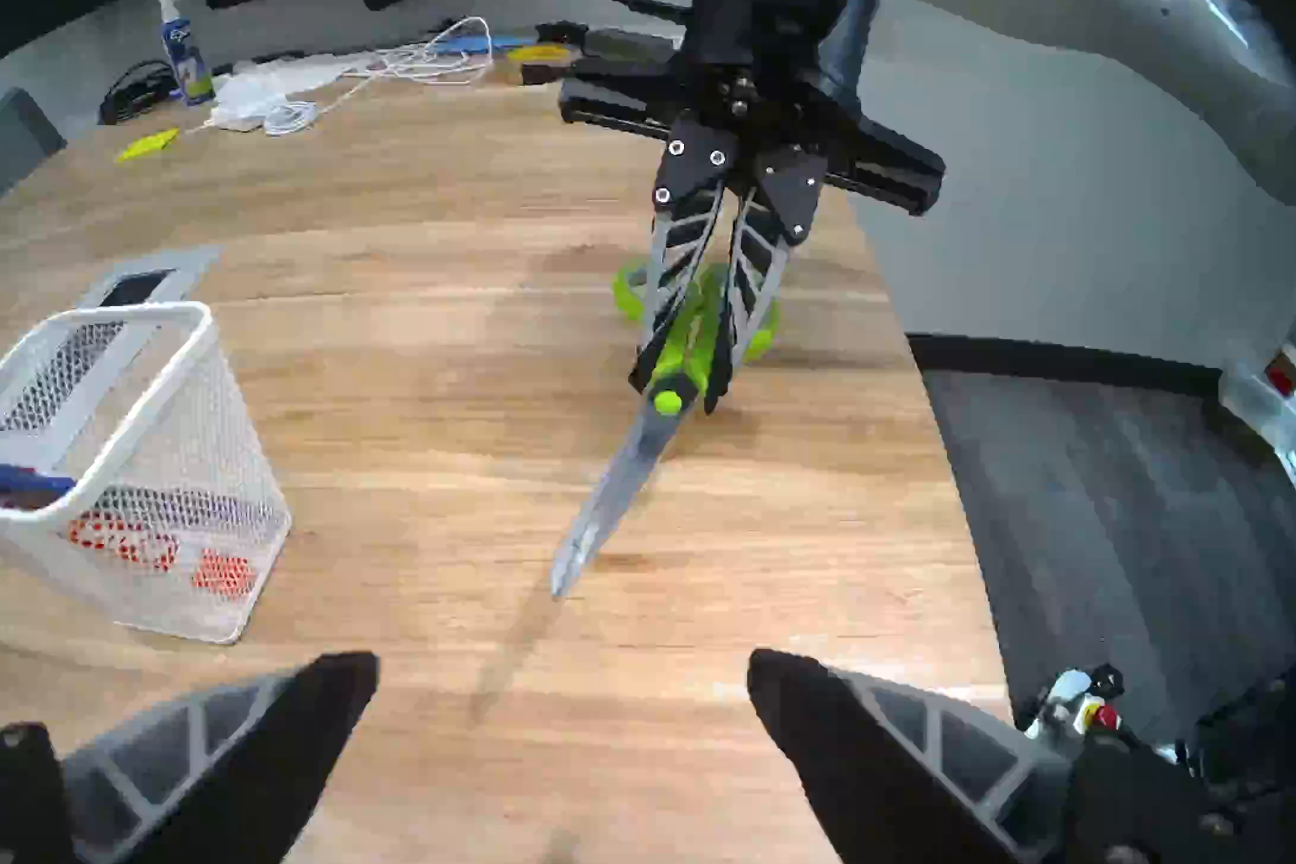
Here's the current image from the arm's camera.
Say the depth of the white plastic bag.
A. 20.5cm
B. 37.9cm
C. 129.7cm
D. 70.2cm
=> D
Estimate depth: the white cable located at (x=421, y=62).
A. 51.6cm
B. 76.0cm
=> B
